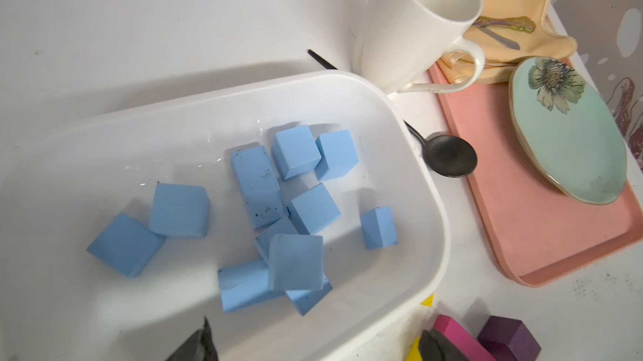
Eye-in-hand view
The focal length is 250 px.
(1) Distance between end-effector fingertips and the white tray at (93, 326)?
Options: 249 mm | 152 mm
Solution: 152 mm
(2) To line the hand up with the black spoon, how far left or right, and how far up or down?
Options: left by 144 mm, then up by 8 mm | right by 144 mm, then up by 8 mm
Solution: right by 144 mm, then up by 8 mm
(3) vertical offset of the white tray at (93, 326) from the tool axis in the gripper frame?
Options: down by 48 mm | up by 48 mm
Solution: down by 48 mm
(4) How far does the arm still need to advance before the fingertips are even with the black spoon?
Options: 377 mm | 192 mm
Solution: 192 mm
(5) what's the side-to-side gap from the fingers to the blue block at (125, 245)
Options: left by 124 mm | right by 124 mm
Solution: left by 124 mm
